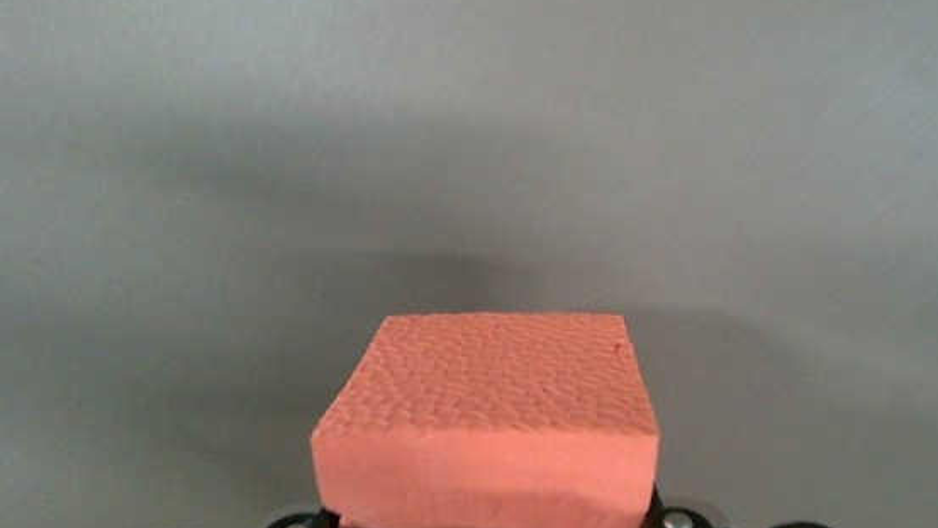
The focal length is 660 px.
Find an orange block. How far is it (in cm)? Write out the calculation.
Position in the image: (487, 442)
Opposite edges: (316, 471), (653, 471)
Size in pixels = 653 − 316 = 337 px
Actual size ≈ 6.2 cm
Depth = focal length × actual size / size in pixels = 660 × 6.2 / 337 = 12.1 cm
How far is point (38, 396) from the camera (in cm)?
28.8
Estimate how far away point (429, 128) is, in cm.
24.6
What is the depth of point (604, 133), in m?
0.237
